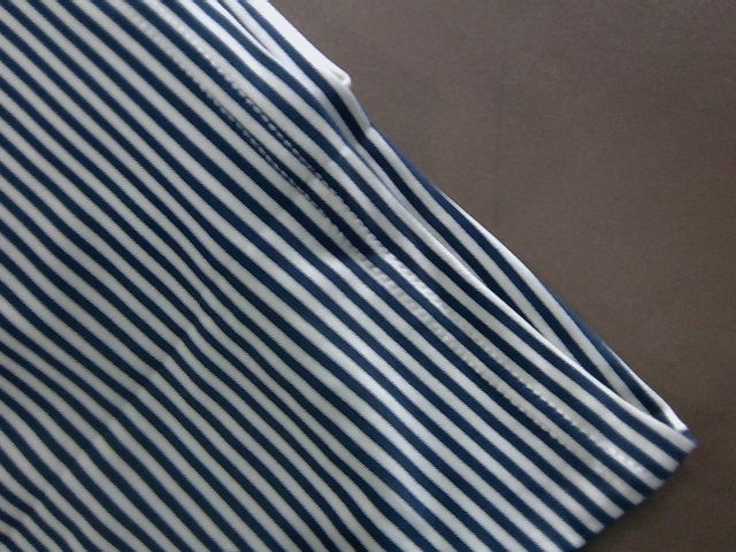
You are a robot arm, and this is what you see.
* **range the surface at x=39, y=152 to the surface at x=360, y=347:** 11.1cm
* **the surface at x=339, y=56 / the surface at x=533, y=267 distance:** 8.5cm
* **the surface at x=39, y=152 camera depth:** 15.6cm
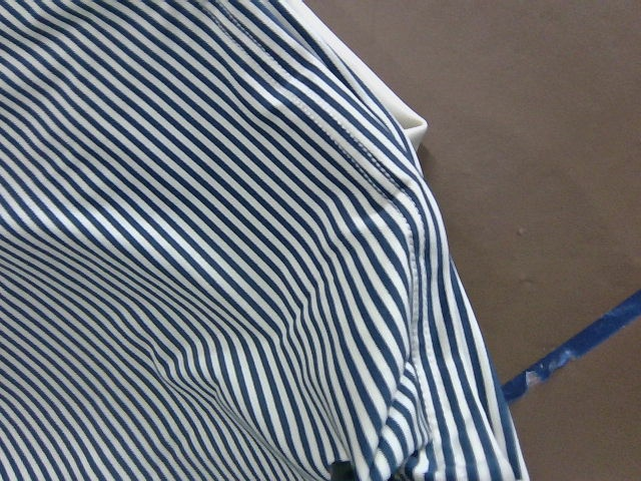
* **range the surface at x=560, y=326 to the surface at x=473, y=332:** 7.3cm
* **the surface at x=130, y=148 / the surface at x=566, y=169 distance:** 20.9cm
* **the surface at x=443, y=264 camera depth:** 18.0cm
